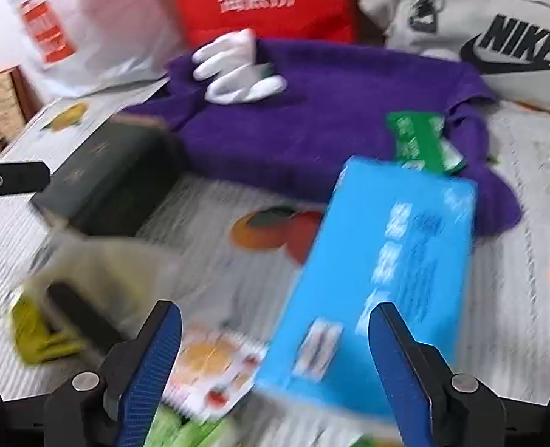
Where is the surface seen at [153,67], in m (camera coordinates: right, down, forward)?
(-0.168, -0.214, 0.465)

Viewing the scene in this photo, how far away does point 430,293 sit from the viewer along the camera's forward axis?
16.8 cm

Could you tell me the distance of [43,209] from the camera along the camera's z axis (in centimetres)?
25.5

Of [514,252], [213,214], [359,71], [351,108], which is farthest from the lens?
[359,71]

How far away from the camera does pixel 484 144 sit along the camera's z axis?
0.271m

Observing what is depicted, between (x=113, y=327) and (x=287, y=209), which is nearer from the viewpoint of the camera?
(x=113, y=327)

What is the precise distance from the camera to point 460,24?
308 mm

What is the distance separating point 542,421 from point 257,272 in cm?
21.9

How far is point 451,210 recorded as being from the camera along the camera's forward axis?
196 mm

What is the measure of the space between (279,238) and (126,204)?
0.124m

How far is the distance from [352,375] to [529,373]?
128 millimetres

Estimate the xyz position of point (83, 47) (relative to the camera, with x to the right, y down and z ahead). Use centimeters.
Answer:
(-25.2, -23.0, 40.6)

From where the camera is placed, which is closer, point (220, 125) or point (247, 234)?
point (247, 234)

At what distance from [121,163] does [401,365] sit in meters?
0.255

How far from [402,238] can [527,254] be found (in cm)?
12.6

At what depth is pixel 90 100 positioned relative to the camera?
0.490m

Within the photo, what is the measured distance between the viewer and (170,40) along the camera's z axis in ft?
1.538

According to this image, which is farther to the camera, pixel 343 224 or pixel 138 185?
pixel 138 185

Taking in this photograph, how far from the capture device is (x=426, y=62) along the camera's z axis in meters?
0.354

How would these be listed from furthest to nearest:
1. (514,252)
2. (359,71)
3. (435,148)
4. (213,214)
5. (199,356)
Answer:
(359,71), (213,214), (435,148), (514,252), (199,356)

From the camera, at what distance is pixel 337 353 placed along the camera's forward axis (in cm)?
15.9

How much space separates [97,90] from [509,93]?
21.62 inches

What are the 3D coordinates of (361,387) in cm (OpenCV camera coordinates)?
(3.7, 7.1, 14.8)
